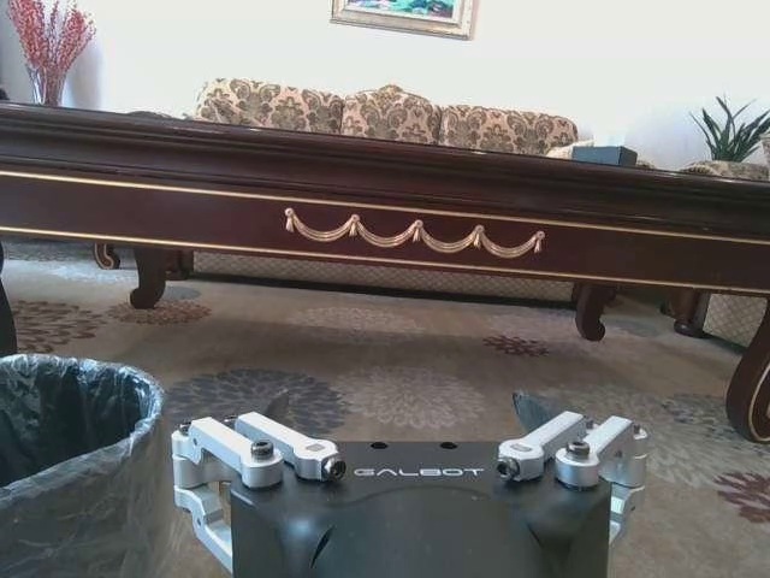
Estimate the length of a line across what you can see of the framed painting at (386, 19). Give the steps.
Real size ~ 79.6 cm
Opposite edges: (331, 19), (472, 19)
Size in pixels = 472 - 331 = 141 px
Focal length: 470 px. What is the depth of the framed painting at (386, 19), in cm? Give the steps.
Distance = focal length * real size / size in pixels = 470 * 79.6 / 141 = 265.3 cm
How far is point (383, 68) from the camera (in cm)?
269.6
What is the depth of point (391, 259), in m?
0.826
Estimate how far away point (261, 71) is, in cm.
266.1
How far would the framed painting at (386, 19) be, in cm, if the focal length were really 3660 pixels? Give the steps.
Distance = focal length * real size / size in pixels = 3660 * 79.6 / 141 = 2066.2 cm
